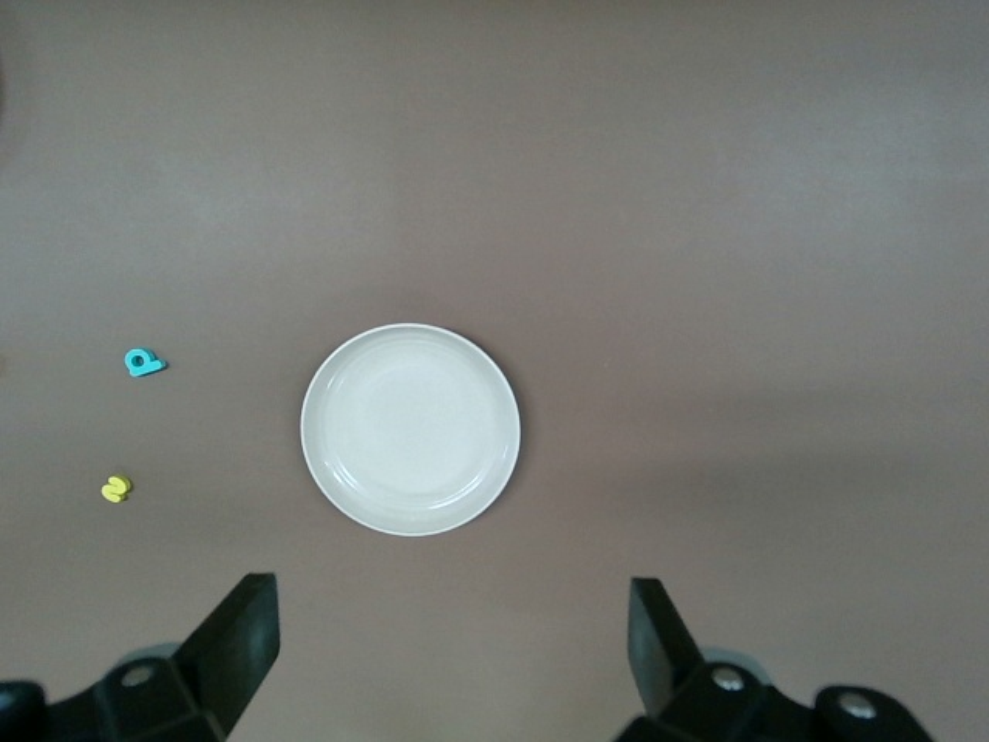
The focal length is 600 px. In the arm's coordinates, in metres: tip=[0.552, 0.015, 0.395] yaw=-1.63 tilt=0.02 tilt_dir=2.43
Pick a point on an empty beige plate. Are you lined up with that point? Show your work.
Empty beige plate: pixel (410, 430)
Going straight down, the gripper lands at: (488, 382)
Error right in the image: about -0.073 m
Error up in the image: about -0.045 m
Image right, in the arm's axes = (cos(yaw), sin(yaw)) = (cos(-1.63), sin(-1.63)) = (-0.059, -0.998)
Image up, in the arm's axes = (-sin(yaw), cos(yaw)) = (0.998, -0.059)
Move = error right * image right + error up * image up = -0.073 * (-0.059, -0.998) + (-0.045) * (0.998, -0.059) = (-0.041, 0.076) m
Target = tip + move = (0.552, 0.015) + (-0.041, 0.076) = (0.511, 0.091) m
Length of the move = sqrt((-0.041)^2 + 0.076^2) = 0.086 m
Lined up (within 0.02 m)? 0.086 >= 0.02, so no
